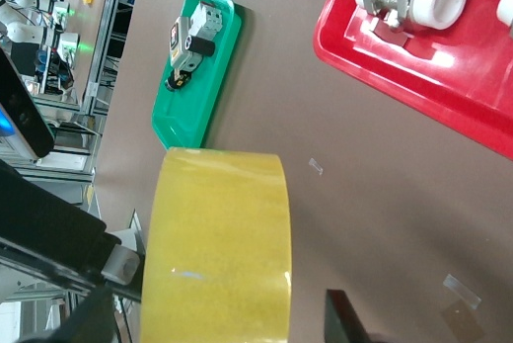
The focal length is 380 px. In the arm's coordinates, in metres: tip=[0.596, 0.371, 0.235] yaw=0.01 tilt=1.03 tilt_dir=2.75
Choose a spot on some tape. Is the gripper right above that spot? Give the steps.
Tape: pixel (216, 268)
Spot straight below the gripper: (223, 299)
Error right in the image ~ 0.009 m
Error up in the image ~ 0.014 m
Image right, in the arm's axes = (cos(yaw), sin(yaw)) = (cos(0.01), sin(0.01)) = (1.000, 0.010)
Image up, in the arm's axes = (-sin(yaw), cos(yaw)) = (-0.010, 1.000)
Move = error right * image right + error up * image up = 0.009 * (1.000, 0.010) + 0.014 * (-0.010, 1.000) = (0.009, 0.014) m
Goal = tip + move = (0.596, 0.371) + (0.009, 0.014) = (0.605, 0.385) m
Length of the move = sqrt(0.009**2 + 0.014**2) = 0.017 m
Lined up (within 0.02 m)? 0.017 < 0.02, so yes
